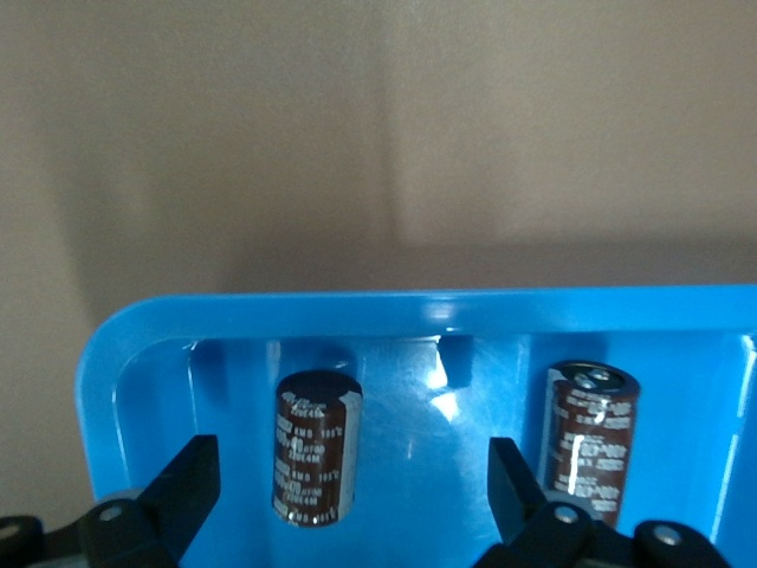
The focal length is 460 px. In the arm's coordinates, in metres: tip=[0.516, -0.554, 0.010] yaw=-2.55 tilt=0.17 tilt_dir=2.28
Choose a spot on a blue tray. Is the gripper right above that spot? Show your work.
Blue tray: at (178, 367)
Where the gripper would land: (353, 462)
Gap right in the image ~ -0.061 m
Gap up in the image ~ 0.035 m
Image right, in the arm's axes = (cos(yaw), sin(yaw)) = (cos(-2.55), sin(-2.55)) = (-0.830, -0.558)
Image up, in the arm's axes = (-sin(yaw), cos(yaw)) = (0.558, -0.830)
Move = gap right * image right + gap up * image up = -0.061 * (-0.830, -0.558) + 0.035 * (0.558, -0.830) = (0.070, 0.005) m
Goal = tip + move = (0.516, -0.554) + (0.070, 0.005) = (0.586, -0.549) m
Distance to move = sqrt(0.070**2 + 0.005**2) = 0.070 m
Lined up (within 0.02 m)? 0.070 >= 0.02, so no
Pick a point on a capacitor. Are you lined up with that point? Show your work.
Capacitor: at (319, 402)
Where the gripper would land: (353, 462)
Gap right in the image ~ -0.010 m
Gap up in the image ~ 0.028 m
Image right, in the arm's axes = (cos(yaw), sin(yaw)) = (cos(-2.55), sin(-2.55)) = (-0.830, -0.558)
Image up, in the arm's axes = (-sin(yaw), cos(yaw)) = (0.558, -0.830)
Move = gap right * image right + gap up * image up = -0.010 * (-0.830, -0.558) + 0.028 * (0.558, -0.830) = (0.024, -0.018) m
Goal = tip + move = (0.516, -0.554) + (0.024, -0.018) = (0.540, -0.572) m
Distance to move = sqrt(0.024**2 + (-0.018)**2) = 0.030 m
Lined up (within 0.02 m)? 0.030 >= 0.02, so no
